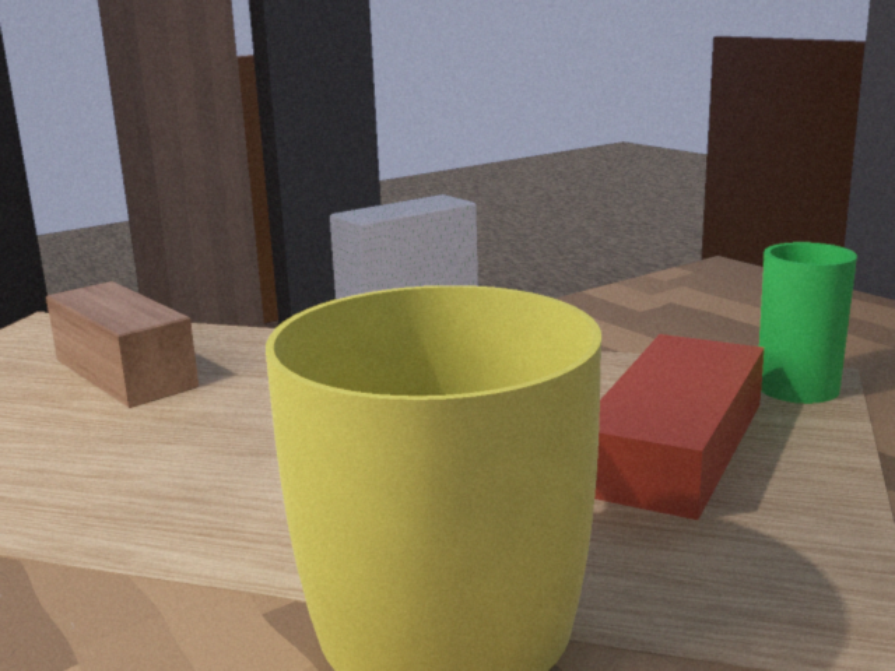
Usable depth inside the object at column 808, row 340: 0.06 metres
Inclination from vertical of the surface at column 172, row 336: 0 degrees
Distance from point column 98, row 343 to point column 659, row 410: 0.25 metres
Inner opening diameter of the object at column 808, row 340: 0.03 metres
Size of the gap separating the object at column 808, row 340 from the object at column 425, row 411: 0.15 metres
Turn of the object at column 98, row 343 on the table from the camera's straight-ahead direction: 40 degrees
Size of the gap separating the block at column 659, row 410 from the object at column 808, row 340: 0.01 metres
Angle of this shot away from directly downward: 70 degrees
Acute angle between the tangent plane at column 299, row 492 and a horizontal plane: 88 degrees
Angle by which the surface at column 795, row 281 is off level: 90 degrees
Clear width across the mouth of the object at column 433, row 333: 0.08 metres
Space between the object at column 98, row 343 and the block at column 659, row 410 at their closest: 0.19 metres
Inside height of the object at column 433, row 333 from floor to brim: 0.08 metres
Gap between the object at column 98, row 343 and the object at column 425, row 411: 0.17 metres
